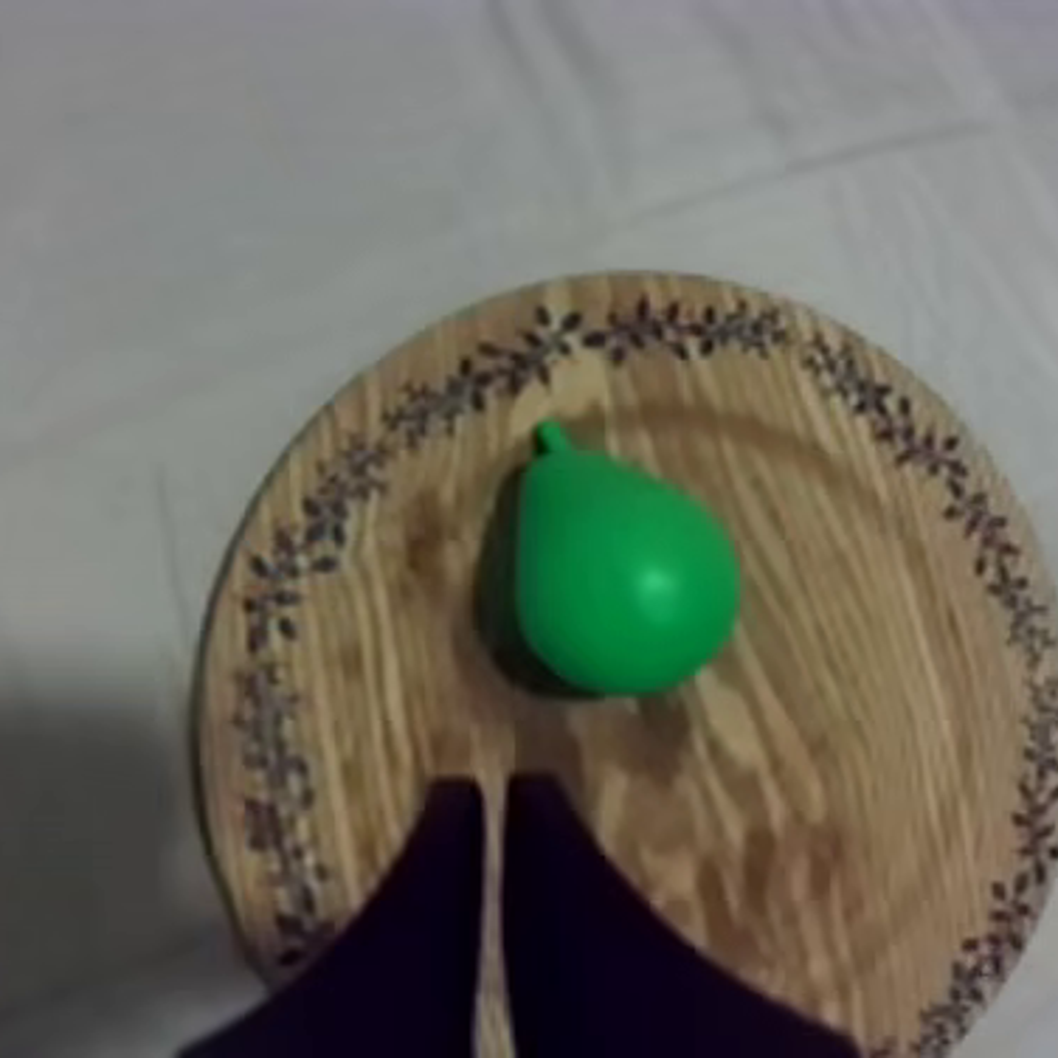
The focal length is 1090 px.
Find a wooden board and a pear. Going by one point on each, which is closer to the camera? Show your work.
Wooden board: pixel (820, 797), depth ≈ 36.2 cm
Pear: pixel (623, 544), depth ≈ 31.9 cm
Compare the depths: 31.9 < 36.2
Answer: pear
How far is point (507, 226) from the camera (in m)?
0.402
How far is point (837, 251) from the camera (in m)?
0.420
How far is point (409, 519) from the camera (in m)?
0.364
